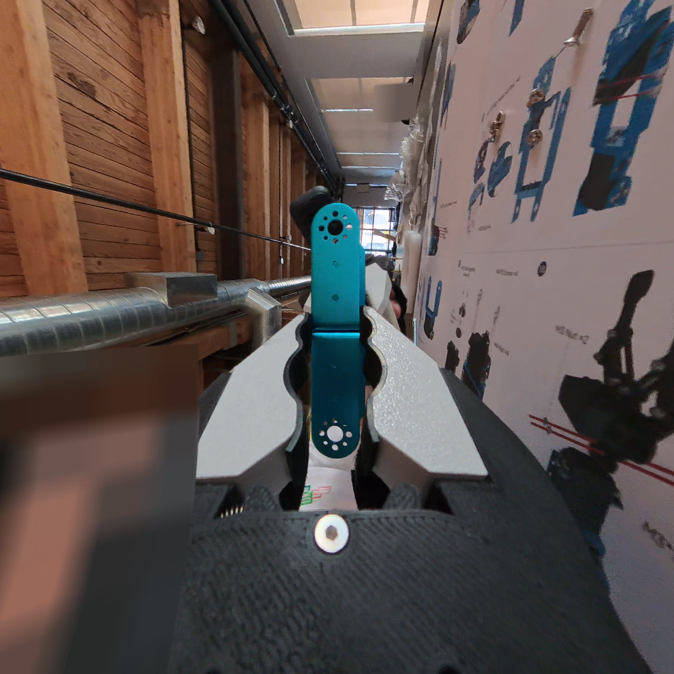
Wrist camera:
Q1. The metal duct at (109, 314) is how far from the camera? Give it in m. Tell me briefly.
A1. The metal duct at (109, 314) sits about 1.67 meters away.

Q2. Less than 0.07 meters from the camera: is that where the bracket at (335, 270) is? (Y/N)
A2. N

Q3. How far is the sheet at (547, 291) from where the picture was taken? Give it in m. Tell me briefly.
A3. 0.10 meters or so.

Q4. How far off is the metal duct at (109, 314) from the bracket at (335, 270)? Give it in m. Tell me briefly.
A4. I'd say 2.04 meters.

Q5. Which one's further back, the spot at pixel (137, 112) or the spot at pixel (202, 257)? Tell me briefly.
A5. It would be the spot at pixel (202, 257).

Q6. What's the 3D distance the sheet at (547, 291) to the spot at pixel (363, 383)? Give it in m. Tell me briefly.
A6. Approximately 0.08 meters.

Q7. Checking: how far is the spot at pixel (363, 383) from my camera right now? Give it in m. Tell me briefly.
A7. 0.13 meters.

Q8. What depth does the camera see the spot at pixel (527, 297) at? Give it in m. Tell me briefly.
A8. Estimated at 0.11 meters.

